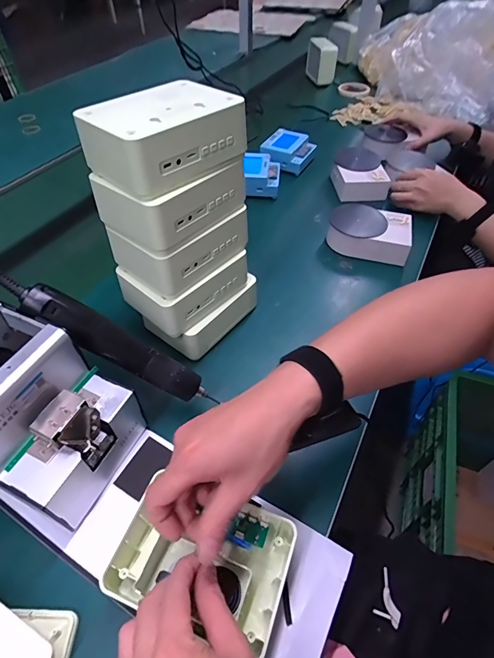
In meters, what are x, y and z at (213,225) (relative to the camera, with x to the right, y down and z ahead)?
(-0.037, -0.115, 0.420)

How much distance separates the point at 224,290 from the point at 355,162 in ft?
1.617

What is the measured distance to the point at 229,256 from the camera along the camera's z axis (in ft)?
1.527

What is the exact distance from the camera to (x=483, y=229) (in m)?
0.627

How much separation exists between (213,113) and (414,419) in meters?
1.063

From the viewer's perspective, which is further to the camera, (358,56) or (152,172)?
(358,56)

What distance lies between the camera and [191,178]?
1.208ft

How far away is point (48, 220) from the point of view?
0.797 metres

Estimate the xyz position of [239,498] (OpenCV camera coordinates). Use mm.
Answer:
(-5, 125, 279)

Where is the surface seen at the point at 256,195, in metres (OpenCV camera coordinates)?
(0.018, -0.269, 0.762)

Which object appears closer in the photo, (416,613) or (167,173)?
(167,173)

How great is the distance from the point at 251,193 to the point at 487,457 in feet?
3.084

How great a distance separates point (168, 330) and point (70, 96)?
1117 mm

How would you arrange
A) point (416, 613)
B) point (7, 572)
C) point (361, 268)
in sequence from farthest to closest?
point (361, 268), point (416, 613), point (7, 572)

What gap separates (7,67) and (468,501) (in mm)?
2417

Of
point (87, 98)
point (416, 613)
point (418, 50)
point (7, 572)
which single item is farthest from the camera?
point (87, 98)

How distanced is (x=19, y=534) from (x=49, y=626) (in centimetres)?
9.2

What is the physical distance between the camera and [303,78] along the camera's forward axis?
1.309m

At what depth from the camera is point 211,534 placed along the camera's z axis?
275mm

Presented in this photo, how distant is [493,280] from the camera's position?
12.74 inches

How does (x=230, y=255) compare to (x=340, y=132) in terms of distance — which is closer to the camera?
(x=230, y=255)

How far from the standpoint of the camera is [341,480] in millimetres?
407

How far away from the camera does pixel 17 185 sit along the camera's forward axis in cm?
75.5
